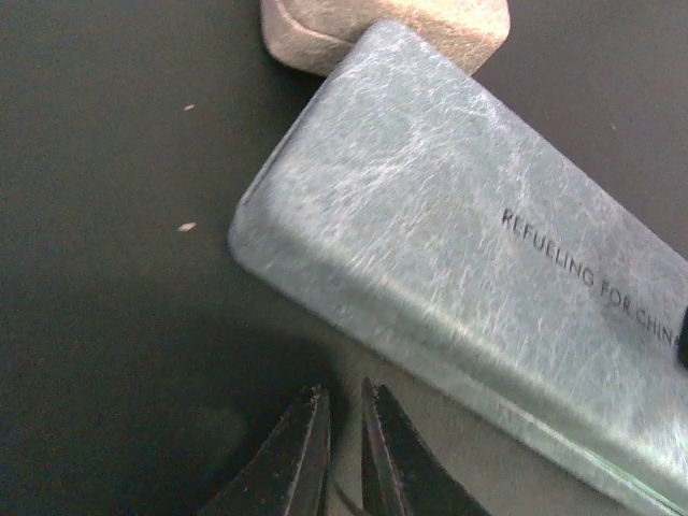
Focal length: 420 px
The distance between the lens and the case seen at 410,212 is 83 millimetres.
Horizontally, the case seen at 410,212 is offset from the gripper to the right.
